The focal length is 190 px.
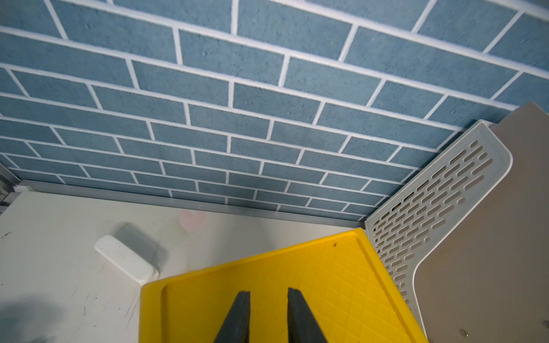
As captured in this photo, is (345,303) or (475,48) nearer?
(345,303)

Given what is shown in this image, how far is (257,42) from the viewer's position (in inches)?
8.63

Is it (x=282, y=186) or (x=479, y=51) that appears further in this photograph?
(x=282, y=186)

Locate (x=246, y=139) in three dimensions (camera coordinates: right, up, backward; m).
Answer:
(-0.036, 0.069, -0.319)

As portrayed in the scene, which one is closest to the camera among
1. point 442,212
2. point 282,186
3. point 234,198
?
point 442,212

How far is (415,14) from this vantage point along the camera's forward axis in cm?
19.8

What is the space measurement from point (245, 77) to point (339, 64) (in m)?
0.118

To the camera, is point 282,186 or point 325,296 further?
point 282,186

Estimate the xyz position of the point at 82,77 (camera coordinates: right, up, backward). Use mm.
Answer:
(-242, 130, -250)

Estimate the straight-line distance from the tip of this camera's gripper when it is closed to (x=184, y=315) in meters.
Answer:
0.063

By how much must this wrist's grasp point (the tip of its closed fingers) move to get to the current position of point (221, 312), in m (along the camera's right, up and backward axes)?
(-0.030, -0.027, -0.029)

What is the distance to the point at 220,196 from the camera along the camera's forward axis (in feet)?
1.424

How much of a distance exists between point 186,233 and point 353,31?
393mm

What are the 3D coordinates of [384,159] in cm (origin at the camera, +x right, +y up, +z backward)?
(20.6, 4.1, -34.0)

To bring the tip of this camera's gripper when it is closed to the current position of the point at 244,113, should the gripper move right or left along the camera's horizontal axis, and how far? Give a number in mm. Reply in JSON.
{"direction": "left", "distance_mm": 35}

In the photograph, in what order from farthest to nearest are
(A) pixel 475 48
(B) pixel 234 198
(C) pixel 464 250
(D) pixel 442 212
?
(B) pixel 234 198
(D) pixel 442 212
(C) pixel 464 250
(A) pixel 475 48

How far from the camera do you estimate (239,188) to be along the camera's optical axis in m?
0.415

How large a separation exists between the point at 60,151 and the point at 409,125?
58.9 cm

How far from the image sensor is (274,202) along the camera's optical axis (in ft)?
1.467

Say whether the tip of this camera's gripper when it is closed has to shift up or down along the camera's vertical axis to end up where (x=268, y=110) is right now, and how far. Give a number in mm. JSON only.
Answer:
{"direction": "up", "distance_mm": 151}

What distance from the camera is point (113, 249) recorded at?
0.303m

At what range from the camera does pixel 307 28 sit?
209 mm

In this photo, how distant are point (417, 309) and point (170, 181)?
0.485 m

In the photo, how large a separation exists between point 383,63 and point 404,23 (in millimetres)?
37

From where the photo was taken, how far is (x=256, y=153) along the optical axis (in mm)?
342

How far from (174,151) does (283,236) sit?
26.3 centimetres

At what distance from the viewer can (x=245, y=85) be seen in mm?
255
